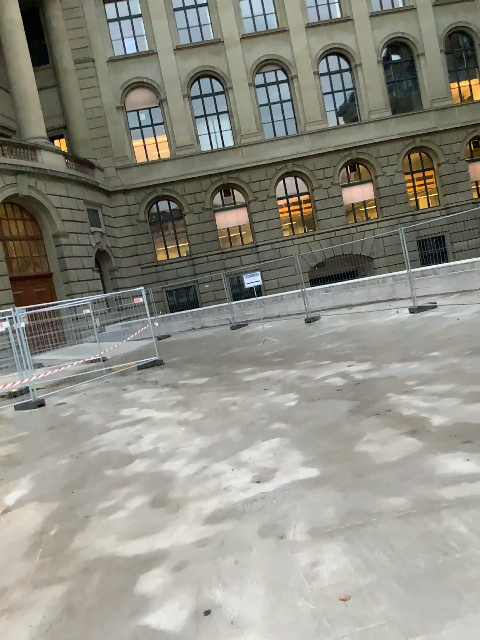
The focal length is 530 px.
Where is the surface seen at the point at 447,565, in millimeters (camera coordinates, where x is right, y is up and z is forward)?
(936, -1131, 2381)

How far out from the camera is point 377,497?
320 centimetres

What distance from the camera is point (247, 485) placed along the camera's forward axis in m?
3.86

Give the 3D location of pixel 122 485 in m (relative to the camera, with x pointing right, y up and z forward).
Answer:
(-0.96, -1.43, 4.40)

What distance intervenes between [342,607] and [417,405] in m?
3.04

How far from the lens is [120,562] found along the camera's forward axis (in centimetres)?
305

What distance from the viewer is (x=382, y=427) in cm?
455

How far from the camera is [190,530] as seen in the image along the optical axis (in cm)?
328

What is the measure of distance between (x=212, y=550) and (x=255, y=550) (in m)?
0.26

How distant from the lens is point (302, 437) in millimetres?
4750

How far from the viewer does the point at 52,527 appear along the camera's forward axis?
380 cm

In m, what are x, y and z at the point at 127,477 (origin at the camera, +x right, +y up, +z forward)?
(-0.96, -1.42, 4.57)

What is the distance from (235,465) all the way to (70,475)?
1686 millimetres

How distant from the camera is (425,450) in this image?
3.81 meters

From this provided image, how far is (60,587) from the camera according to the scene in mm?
2918
